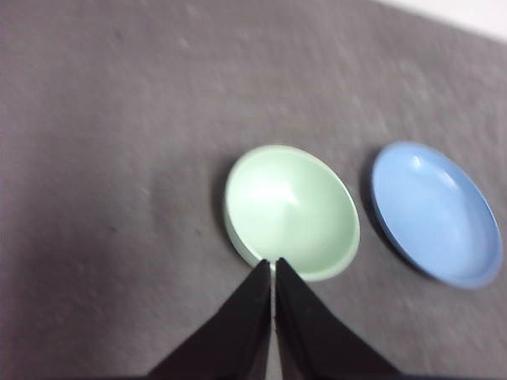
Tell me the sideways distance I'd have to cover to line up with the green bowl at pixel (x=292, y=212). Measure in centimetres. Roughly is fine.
Right 2 centimetres
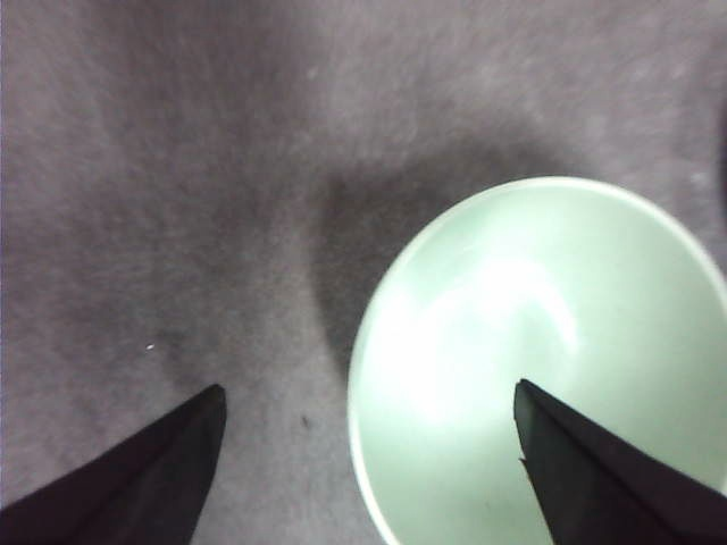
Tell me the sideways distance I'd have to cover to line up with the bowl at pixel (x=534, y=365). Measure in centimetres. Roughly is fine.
Right 6 centimetres
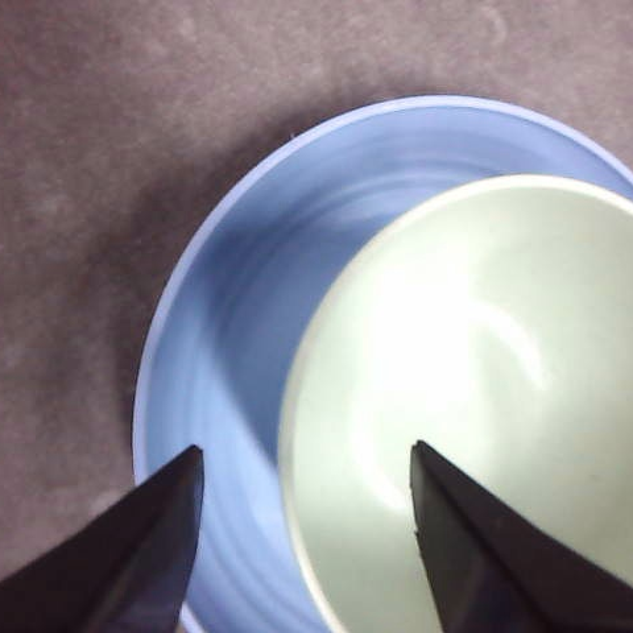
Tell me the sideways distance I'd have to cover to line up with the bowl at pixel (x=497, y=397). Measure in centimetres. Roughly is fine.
Right 6 centimetres
